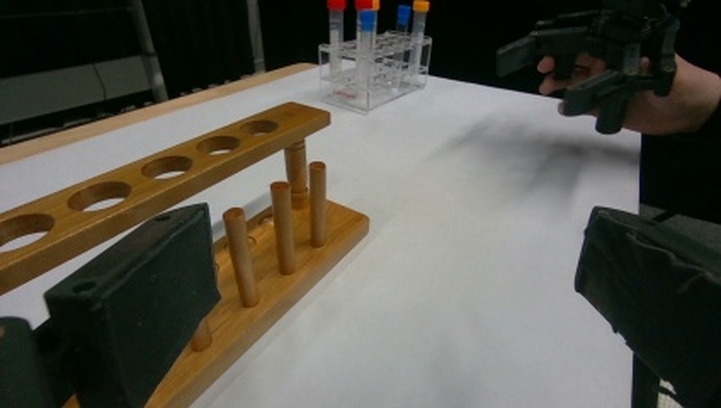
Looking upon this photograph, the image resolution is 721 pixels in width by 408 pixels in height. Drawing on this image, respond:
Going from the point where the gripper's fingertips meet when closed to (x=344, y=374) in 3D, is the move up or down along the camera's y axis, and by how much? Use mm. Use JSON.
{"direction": "down", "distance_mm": 76}

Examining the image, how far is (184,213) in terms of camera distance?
0.269 feet

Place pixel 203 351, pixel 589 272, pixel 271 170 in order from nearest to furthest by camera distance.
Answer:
pixel 589 272 < pixel 203 351 < pixel 271 170

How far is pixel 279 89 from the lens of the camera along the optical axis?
55.2cm

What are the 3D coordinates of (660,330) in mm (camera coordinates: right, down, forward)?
(53, 22, 65)

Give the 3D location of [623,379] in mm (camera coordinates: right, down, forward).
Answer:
(130, 87, 181)

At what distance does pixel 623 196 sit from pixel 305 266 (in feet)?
0.95

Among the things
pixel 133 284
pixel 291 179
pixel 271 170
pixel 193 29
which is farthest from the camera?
pixel 193 29

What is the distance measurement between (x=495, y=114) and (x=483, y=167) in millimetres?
157

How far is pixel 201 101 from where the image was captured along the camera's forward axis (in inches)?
21.78

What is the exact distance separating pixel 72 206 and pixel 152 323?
0.379ft

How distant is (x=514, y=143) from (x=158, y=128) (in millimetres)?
402

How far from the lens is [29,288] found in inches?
8.63

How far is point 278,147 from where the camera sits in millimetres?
207

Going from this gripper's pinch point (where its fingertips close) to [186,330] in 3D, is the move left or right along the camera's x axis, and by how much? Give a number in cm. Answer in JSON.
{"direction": "left", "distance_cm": 4.6}

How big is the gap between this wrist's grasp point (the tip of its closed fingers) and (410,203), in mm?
196

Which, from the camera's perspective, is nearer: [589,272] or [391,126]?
[589,272]

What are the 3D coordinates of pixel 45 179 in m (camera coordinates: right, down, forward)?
(-0.275, -0.022, 0.320)

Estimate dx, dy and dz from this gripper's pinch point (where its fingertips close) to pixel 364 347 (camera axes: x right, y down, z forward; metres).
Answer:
(-0.007, 0.067, 0.079)

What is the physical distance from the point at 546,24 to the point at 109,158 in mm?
448

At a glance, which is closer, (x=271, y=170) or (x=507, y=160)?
(x=271, y=170)

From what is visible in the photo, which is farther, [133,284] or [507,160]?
[507,160]

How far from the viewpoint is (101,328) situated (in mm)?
55

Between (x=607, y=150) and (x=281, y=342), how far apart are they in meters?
0.40

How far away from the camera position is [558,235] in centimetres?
27.6

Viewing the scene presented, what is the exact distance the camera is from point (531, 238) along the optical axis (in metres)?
0.27

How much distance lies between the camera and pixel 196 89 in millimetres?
2355
